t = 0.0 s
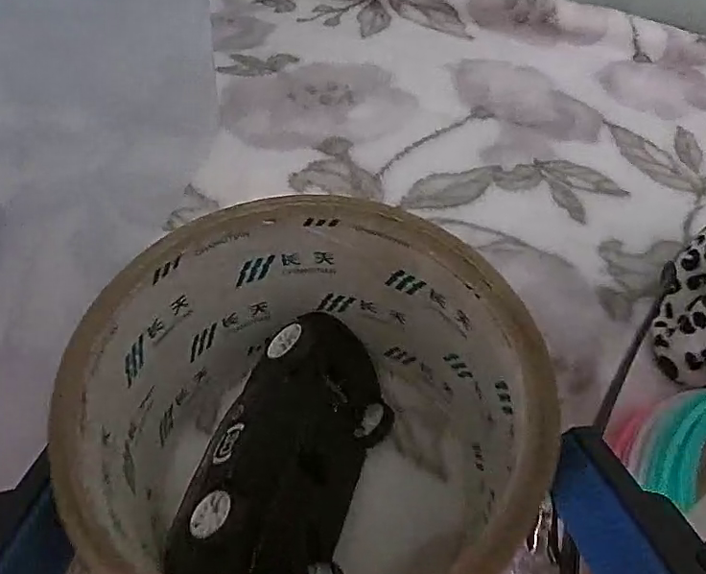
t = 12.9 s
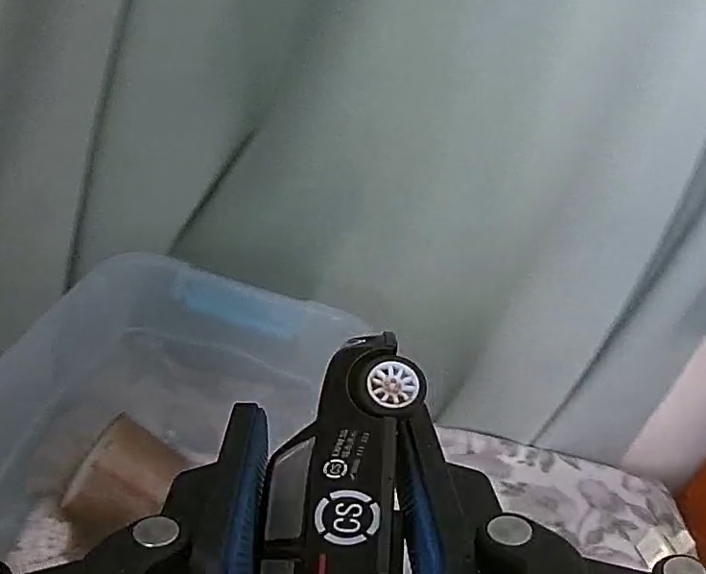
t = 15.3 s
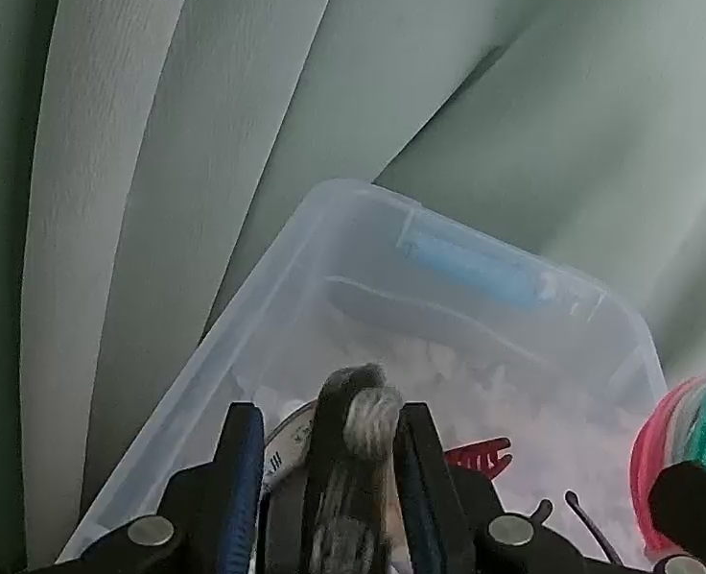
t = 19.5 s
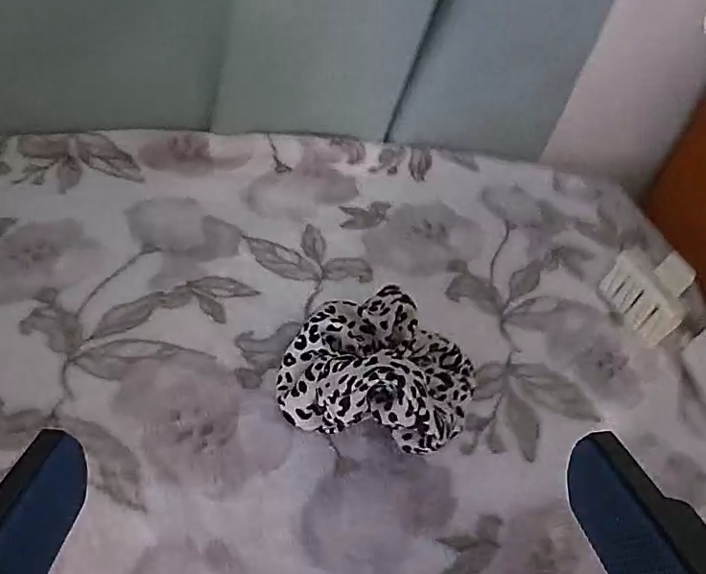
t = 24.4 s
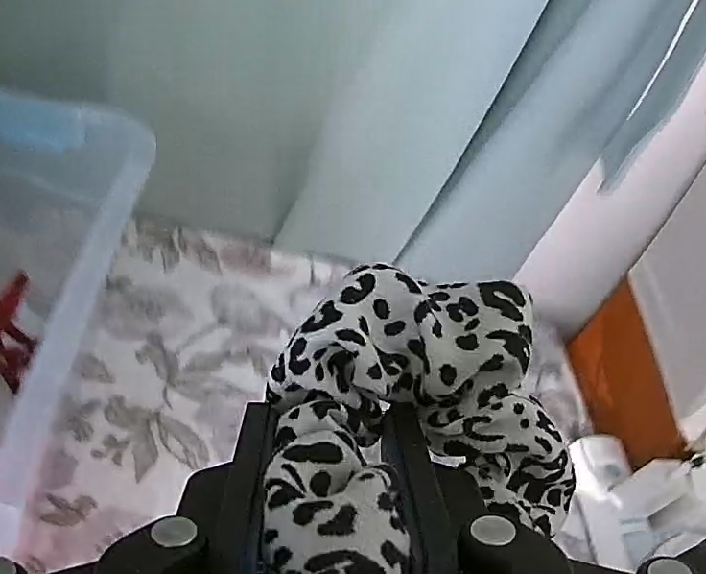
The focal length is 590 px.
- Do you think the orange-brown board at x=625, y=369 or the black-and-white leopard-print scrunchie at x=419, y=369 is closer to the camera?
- The black-and-white leopard-print scrunchie.
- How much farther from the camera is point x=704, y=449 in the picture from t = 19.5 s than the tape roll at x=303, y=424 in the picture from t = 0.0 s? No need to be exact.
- 6in.
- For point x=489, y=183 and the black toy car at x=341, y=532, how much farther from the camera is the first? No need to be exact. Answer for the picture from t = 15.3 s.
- 11in.
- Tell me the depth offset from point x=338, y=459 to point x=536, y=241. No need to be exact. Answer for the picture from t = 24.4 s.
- 19in.
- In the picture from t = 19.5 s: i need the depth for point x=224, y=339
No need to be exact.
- 10in.
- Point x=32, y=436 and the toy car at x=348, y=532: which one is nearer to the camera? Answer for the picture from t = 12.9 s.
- The toy car at x=348, y=532.
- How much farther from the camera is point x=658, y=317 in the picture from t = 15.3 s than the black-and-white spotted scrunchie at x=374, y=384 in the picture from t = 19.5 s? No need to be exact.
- 9in.
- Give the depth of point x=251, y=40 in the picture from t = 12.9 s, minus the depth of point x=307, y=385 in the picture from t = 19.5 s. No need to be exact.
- 6in.
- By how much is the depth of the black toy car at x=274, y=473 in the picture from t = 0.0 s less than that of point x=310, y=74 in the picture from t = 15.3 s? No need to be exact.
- 8in.
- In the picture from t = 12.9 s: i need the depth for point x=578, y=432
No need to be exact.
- 23in.
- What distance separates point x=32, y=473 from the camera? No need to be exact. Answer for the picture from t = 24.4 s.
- 7in.
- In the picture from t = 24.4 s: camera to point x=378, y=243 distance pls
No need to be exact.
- 21in.
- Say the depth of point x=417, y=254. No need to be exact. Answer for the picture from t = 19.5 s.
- 13in.
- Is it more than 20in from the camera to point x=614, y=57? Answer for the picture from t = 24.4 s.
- No.
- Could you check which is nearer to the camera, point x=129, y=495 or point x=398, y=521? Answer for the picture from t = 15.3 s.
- Point x=398, y=521.
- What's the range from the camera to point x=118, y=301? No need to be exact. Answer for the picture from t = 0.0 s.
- 4in.
